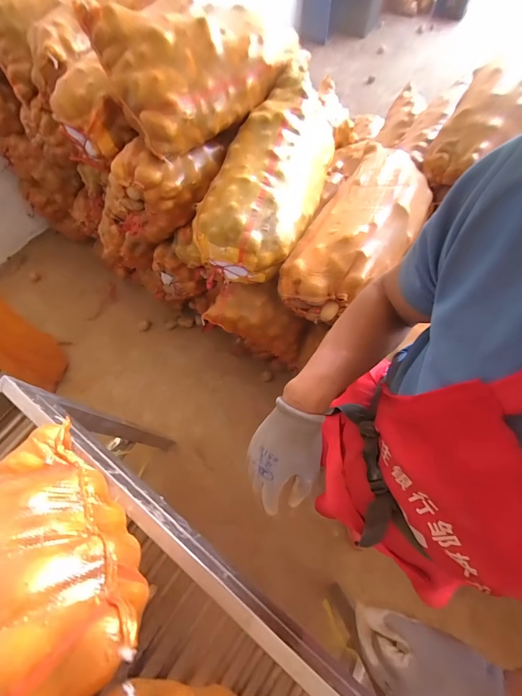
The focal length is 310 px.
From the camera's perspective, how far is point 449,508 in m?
0.33

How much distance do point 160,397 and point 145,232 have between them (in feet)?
2.45

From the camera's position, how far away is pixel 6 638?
11.77 inches

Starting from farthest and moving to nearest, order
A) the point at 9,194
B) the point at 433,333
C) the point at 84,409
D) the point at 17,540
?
the point at 9,194 > the point at 84,409 > the point at 17,540 > the point at 433,333

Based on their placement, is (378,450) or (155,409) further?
(155,409)

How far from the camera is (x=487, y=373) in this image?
0.24 m

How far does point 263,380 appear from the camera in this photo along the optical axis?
1.58 meters

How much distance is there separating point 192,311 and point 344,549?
1328 millimetres

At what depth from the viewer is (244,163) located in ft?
2.97

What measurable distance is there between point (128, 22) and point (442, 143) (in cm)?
106.4

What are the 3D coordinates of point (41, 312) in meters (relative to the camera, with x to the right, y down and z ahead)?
(-1.472, -0.239, 2.060)

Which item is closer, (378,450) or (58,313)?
(378,450)

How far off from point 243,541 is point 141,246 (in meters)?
1.31

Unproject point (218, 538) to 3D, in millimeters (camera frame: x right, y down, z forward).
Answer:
(-186, 824, 1326)

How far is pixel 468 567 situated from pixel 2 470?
639mm

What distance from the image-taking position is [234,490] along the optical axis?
1.42 meters

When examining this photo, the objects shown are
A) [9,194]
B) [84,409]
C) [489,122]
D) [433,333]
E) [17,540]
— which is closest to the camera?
[433,333]

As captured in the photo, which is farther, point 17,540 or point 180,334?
point 180,334

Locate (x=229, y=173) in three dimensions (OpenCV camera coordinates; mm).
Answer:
(-92, -510, 895)

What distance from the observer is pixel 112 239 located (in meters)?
1.36

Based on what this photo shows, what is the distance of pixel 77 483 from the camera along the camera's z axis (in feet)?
1.52

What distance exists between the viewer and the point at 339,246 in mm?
863

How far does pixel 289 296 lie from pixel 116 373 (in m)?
1.13
